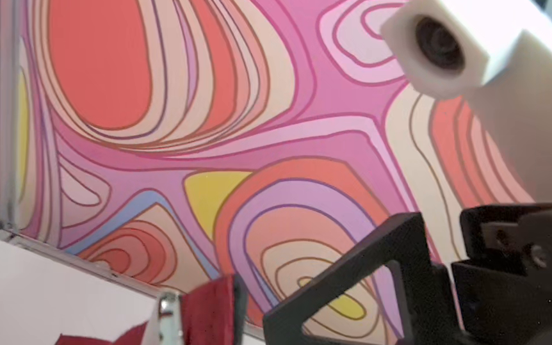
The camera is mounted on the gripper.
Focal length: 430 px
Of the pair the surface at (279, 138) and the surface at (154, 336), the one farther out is the surface at (279, 138).
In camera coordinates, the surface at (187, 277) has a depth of 635mm.
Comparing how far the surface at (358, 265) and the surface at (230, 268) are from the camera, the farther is the surface at (230, 268).
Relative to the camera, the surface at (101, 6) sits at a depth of 517mm.
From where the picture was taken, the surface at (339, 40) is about 501mm away.
